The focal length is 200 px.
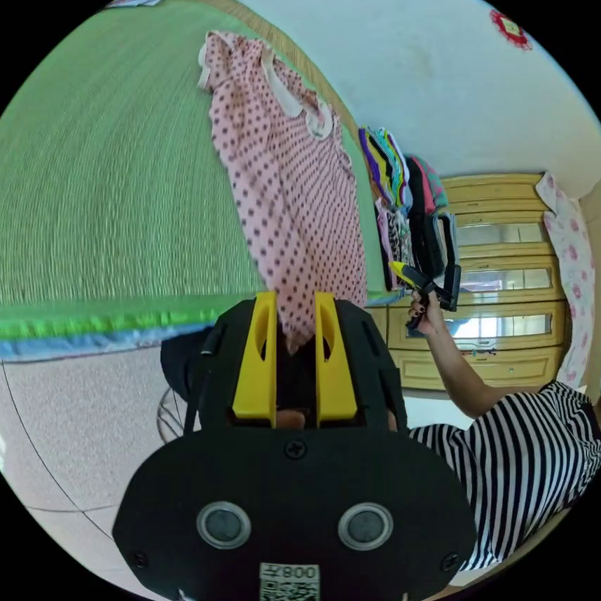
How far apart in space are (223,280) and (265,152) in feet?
0.734

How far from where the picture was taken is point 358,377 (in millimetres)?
72

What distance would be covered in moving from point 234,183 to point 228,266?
110mm

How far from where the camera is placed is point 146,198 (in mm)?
139

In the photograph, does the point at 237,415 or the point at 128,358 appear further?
the point at 128,358

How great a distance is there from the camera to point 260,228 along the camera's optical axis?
0.793 feet

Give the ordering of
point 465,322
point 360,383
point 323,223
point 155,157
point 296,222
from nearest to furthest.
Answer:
point 360,383 → point 155,157 → point 296,222 → point 323,223 → point 465,322

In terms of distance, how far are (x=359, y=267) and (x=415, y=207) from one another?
3.614ft

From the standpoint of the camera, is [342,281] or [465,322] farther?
[465,322]

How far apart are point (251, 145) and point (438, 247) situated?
4.500 feet

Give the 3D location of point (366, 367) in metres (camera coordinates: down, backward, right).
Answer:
(0.028, -0.076, 0.027)

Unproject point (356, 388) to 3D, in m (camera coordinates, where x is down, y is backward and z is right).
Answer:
(0.033, -0.069, 0.021)

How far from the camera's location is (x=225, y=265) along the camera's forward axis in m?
0.213

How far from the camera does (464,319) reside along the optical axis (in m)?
1.422

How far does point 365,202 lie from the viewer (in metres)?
0.782

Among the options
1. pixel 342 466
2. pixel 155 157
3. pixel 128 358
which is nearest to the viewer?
pixel 342 466

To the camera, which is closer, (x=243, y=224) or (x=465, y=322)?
(x=243, y=224)

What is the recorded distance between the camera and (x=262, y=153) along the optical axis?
251 mm

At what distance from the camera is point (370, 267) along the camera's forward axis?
2.338ft

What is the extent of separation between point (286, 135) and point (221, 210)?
264 millimetres

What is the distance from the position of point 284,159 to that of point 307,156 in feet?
0.350

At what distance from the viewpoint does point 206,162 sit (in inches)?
7.59

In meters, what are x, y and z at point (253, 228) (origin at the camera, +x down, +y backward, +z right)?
(-0.092, -0.238, -0.059)
